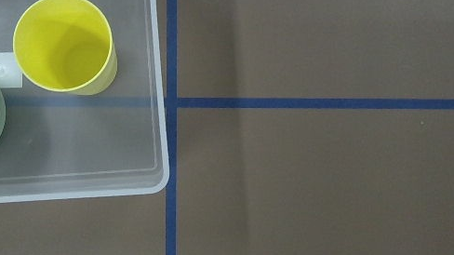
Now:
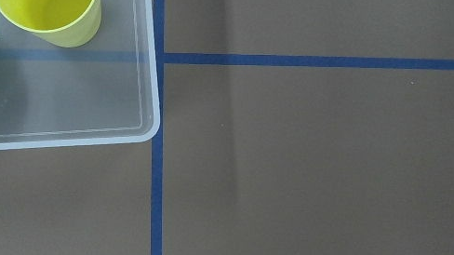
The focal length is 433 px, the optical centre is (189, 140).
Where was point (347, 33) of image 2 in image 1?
[354, 76]
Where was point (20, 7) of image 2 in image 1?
[43, 63]
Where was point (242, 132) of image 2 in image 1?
[252, 173]
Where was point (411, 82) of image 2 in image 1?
[419, 122]
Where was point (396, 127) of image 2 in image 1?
[404, 167]
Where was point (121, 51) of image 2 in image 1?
[136, 97]
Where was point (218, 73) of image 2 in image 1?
[228, 116]
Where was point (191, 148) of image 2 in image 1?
[203, 188]
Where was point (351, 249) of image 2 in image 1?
out of view
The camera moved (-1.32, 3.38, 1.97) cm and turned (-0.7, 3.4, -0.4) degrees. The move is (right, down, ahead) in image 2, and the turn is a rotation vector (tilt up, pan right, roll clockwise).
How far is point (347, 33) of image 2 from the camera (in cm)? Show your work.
Same point in image 1: (354, 76)
Lens distortion: small
Corrected for the turn = (354, 76) rotated by (0.7, -3.4, 0.4) degrees = (326, 73)
Parallax in y = 73 - 33 = 40 px
Pixels from centre = 73 - 140 = -67 px
Depth = (focal length · move down - pixels from centre · move ahead) / parallax = (433 · 3.38 - (-67) · 1.97) / 40 = (1463.54 - (-131.99)) / 40 = 1595.53 / 40 = 39.9 cm
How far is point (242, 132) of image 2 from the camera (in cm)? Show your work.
Same point in image 1: (252, 173)
Lens distortion: small
Corrected for the turn = (252, 173) rotated by (0.7, -3.4, 0.4) degrees = (226, 168)
Parallax in y = 168 - 132 = 36 px
Pixels from centre = 168 - 140 = 28 px
Depth = (focal length · move down - pixels from centre · move ahead) / parallax = (433 · 3.38 - 28 · 1.97) / 36 = (1463.54 - 55.16) / 36 = 1408.38 / 36 = 39.1 cm
